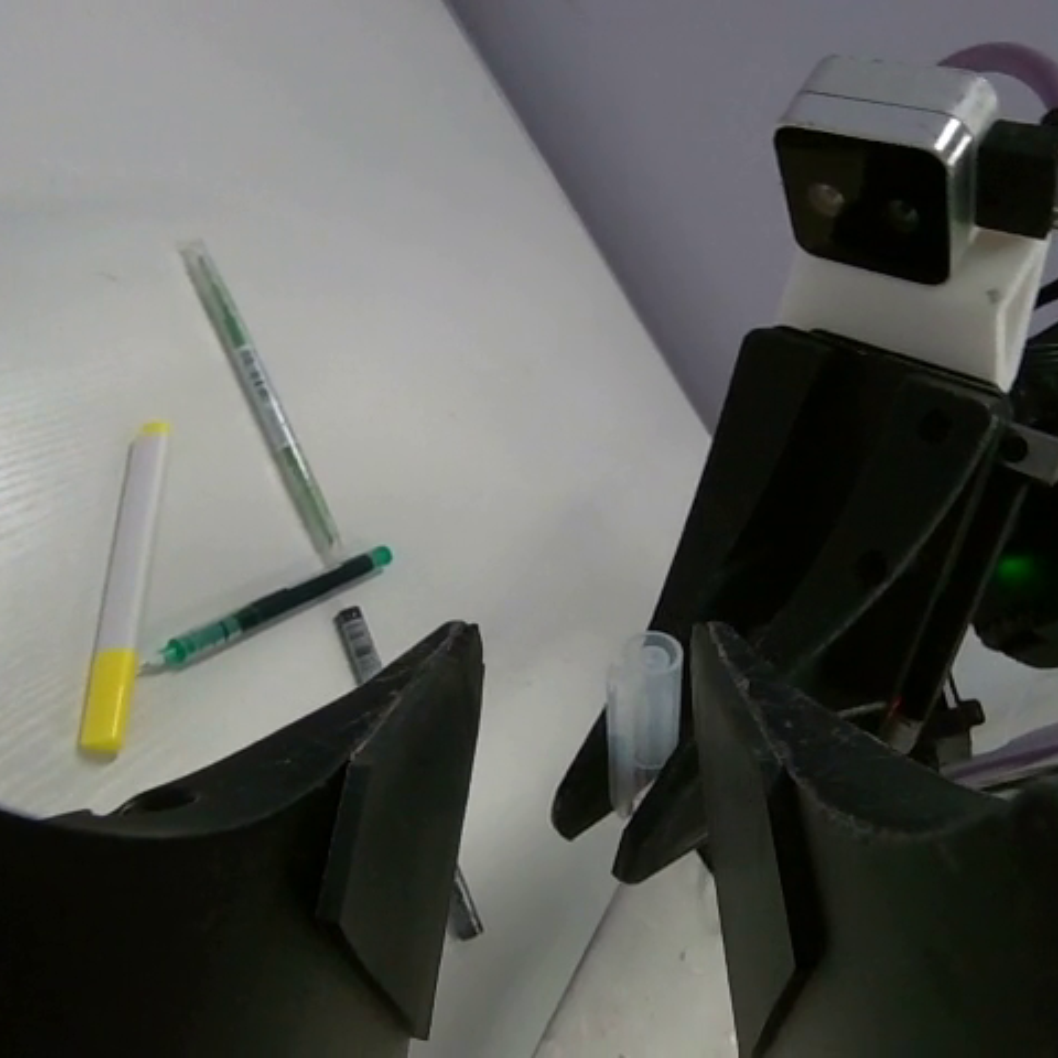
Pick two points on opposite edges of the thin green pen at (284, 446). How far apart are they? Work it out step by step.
True size ≈ 15.5 cm
Edges: (190, 243), (337, 561)
Apparent size = √((337 − 190)² + (561 − 243)²) = 350 px
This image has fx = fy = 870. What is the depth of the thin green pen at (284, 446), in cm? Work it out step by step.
Depth = focal length × true size ÷ apparent size = 870 × 15.5 ÷ 350 = 38.5 cm
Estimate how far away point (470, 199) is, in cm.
57.8
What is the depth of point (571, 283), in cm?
64.6
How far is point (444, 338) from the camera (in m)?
0.493
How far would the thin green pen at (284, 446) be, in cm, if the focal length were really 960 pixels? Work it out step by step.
Depth = focal length × true size ÷ apparent size = 960 × 15.5 ÷ 350 = 42.5 cm
